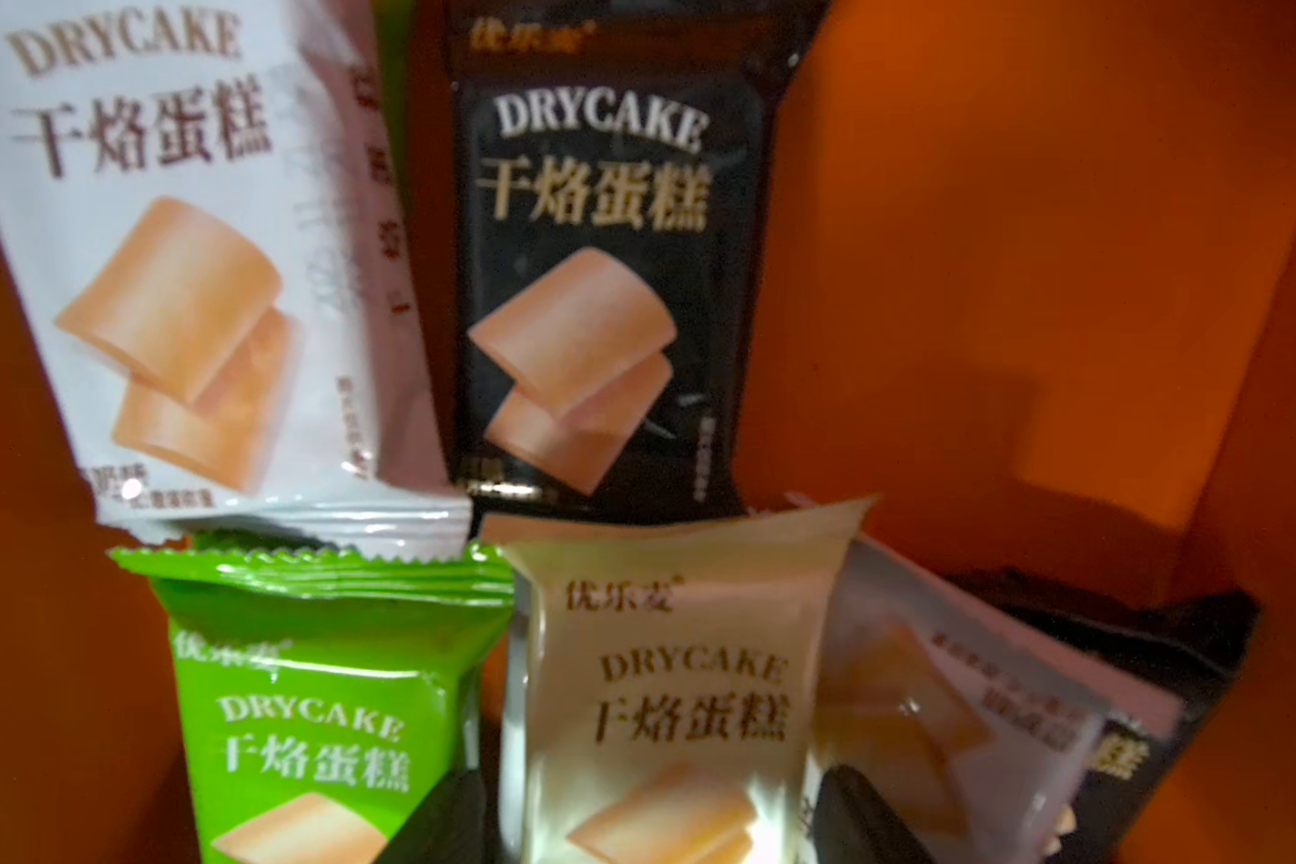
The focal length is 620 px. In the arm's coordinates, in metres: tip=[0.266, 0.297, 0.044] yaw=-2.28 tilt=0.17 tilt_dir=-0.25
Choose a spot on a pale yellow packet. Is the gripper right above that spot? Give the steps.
Pale yellow packet: pixel (676, 681)
Spot straight below the gripper: (645, 800)
Gap right in the image: about 0.004 m
Gap up in the image: about 0.019 m
Image right, in the arm's axes = (cos(yaw), sin(yaw)) = (cos(-2.28), sin(-2.28)) = (-0.651, -0.759)
Image up, in the arm's axes = (-sin(yaw), cos(yaw)) = (0.759, -0.651)
Move = gap right * image right + gap up * image up = 0.004 * (-0.651, -0.759) + 0.019 * (0.759, -0.651) = (0.012, -0.015) m
Goal = tip + move = (0.266, 0.297) + (0.012, -0.015) = (0.278, 0.282) m
Length of the move = sqrt(0.012^2 + (-0.015)^2) = 0.019 m
Lined up (within 0.02 m)? 0.019 < 0.02, so yes
